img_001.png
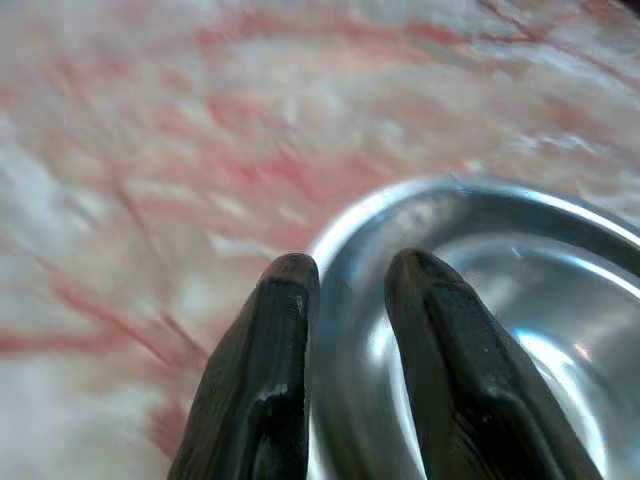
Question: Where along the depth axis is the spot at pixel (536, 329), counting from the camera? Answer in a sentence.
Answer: From the lens, the spot at pixel (536, 329) is about 17.5 cm away.

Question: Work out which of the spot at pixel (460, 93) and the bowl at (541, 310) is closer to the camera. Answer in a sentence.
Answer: Of the spot at pixel (460, 93) and the bowl at (541, 310), the camera is closer to the bowl at (541, 310).

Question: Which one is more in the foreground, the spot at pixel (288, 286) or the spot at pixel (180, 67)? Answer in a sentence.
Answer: Depth-wise, of the spot at pixel (288, 286) and the spot at pixel (180, 67), the nearer is the spot at pixel (288, 286).

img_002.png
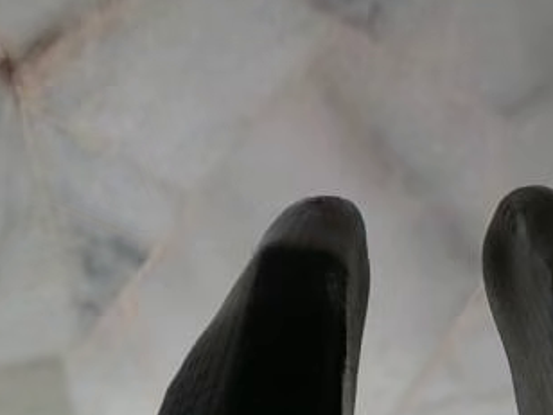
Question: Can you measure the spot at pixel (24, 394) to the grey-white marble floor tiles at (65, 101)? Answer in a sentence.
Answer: From the spot at pixel (24, 394) to the grey-white marble floor tiles at (65, 101) it is 33.0 cm.

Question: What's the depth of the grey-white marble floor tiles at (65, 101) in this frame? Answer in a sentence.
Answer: The distance from the camera to the grey-white marble floor tiles at (65, 101) is 81.4 cm.

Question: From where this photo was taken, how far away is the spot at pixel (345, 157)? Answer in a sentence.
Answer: The distance between the lens and the spot at pixel (345, 157) is 69.9 cm.

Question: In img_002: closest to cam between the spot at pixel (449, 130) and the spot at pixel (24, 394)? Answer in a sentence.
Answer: Of the spot at pixel (449, 130) and the spot at pixel (24, 394), nearest the camera position is the spot at pixel (449, 130).

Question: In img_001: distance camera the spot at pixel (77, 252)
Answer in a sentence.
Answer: The distance from the camera to the spot at pixel (77, 252) is 19.0 cm.

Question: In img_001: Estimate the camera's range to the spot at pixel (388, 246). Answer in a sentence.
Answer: The depth at the spot at pixel (388, 246) is 17.0 cm.

